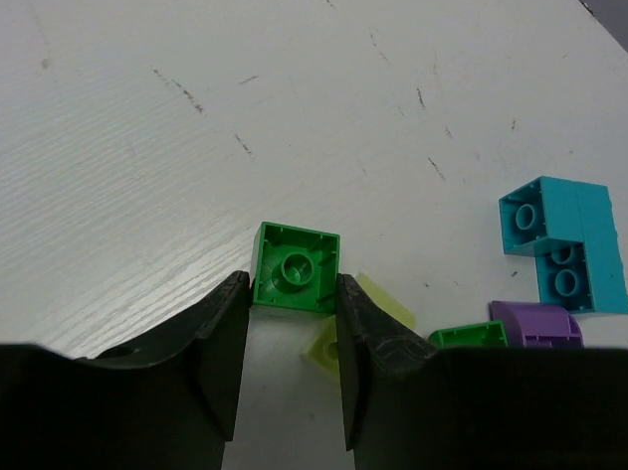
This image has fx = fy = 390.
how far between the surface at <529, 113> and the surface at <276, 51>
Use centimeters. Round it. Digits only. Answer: 16
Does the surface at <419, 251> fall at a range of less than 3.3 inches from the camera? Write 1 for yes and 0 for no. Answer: 0
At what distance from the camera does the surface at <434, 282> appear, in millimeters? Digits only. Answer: 195
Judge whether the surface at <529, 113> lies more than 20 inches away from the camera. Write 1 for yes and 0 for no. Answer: 0
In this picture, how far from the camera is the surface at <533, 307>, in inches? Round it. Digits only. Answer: 7
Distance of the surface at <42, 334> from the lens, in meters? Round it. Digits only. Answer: 0.15
